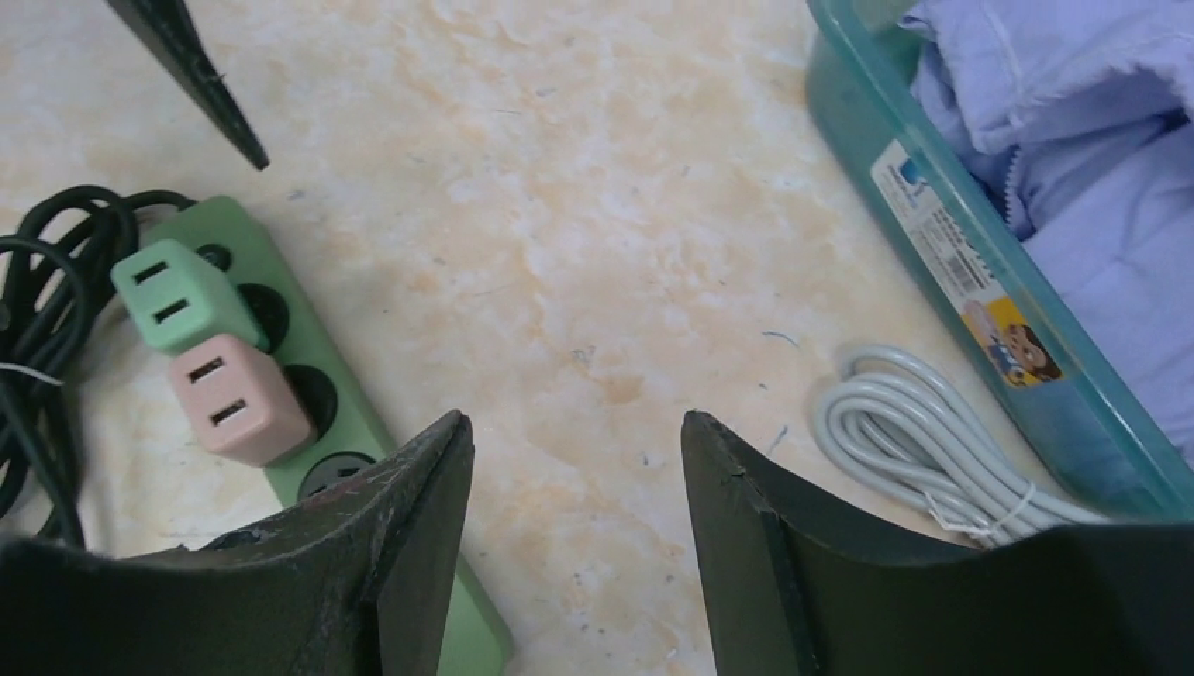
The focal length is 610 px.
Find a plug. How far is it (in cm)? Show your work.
Pixel: (234, 393)
Edge pixels: (205, 341), (271, 460)
Apparent size = sqrt((271 - 205)**2 + (460 - 341)**2) = 136 px
Actual size ~ 4.9 cm
Distance = focal length * actual size / apparent size = 610 * 4.9 / 136 = 22.0 cm
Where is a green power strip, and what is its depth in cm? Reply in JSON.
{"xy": [217, 228], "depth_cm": 27.6}
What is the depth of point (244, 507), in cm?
26.9
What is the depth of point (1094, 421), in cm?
23.8
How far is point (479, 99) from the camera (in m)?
0.337
